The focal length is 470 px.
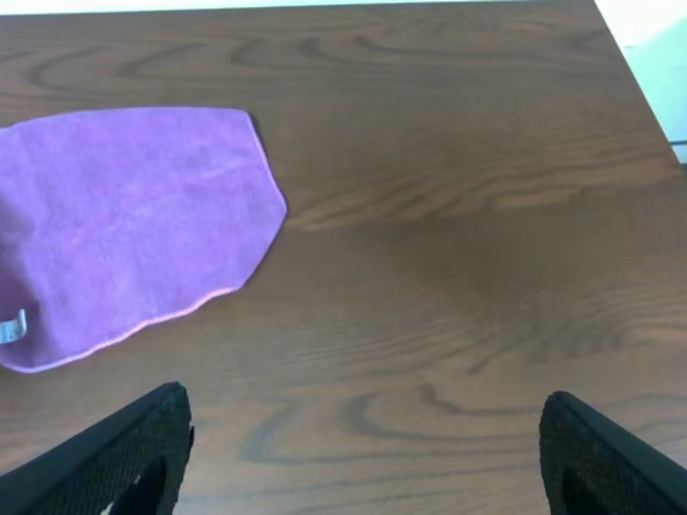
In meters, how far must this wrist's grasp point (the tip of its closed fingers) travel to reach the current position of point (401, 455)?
0.361

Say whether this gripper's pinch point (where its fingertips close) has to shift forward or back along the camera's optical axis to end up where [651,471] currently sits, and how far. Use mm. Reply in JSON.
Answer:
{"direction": "back", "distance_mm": 34}

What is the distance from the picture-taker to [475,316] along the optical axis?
1.568 feet

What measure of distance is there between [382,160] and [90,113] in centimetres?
34.5

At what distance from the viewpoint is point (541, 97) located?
60.3cm

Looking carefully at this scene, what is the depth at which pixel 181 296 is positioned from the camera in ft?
1.532

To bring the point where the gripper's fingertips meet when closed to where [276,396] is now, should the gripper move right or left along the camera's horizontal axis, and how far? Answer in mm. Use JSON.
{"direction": "left", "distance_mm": 65}

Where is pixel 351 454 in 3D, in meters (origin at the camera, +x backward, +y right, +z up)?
(-0.420, 0.008, -0.178)

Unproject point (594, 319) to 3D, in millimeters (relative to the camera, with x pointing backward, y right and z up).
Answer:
(-483, 269, -67)

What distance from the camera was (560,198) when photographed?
542 millimetres

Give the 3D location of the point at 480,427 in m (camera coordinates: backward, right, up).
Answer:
(-0.434, 0.130, -0.161)

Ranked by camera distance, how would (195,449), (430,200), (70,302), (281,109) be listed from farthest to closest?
(281,109) → (430,200) → (70,302) → (195,449)

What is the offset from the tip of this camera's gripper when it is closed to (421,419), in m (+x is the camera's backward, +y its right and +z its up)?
(-0.339, 0.070, -0.118)

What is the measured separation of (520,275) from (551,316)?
0.054 meters

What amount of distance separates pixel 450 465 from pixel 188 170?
0.409 metres

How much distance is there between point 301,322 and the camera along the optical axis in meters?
0.466

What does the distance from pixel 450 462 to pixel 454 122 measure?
39.4 cm

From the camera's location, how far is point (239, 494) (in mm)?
403

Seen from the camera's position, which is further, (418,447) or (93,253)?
(93,253)

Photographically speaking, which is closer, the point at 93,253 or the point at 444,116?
the point at 93,253

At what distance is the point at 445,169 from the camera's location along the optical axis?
548 millimetres

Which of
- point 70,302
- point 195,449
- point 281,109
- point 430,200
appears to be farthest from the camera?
point 281,109

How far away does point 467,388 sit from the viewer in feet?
1.469

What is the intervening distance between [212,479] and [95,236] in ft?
0.885

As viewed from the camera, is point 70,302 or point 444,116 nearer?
point 70,302

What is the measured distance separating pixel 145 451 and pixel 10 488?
2.0cm

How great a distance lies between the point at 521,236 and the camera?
1.700 ft
